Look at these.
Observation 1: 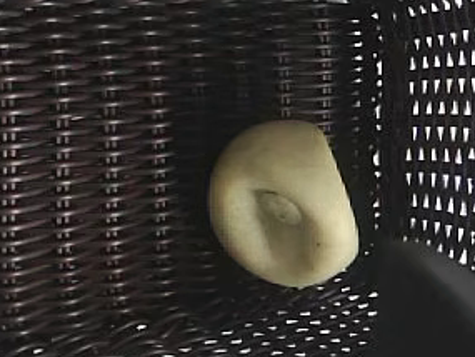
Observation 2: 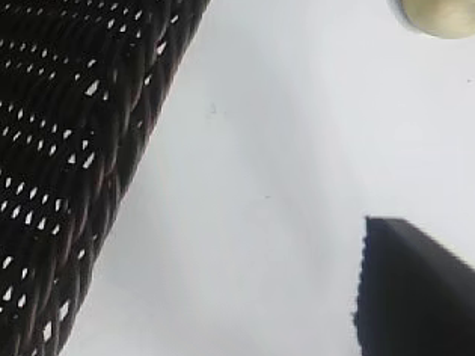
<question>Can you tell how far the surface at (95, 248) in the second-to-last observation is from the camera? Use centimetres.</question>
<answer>30.6cm</answer>
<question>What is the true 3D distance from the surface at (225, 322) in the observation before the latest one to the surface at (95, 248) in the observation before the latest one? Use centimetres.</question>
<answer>6.1cm</answer>
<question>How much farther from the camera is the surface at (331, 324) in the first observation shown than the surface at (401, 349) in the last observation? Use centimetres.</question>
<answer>23.9cm</answer>
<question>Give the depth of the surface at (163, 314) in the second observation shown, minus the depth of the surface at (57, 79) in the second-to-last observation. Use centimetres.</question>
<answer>9.0cm</answer>
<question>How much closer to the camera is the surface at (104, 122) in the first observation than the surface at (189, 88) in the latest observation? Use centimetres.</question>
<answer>6.2cm</answer>
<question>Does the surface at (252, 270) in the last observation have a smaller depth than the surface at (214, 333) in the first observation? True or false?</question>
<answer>false</answer>
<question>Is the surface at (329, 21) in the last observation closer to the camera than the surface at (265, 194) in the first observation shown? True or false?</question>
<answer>false</answer>
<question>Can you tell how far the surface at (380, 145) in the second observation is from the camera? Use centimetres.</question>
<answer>45.6cm</answer>
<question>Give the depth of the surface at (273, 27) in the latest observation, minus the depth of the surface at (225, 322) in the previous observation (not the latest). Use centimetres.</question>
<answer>5.3cm</answer>
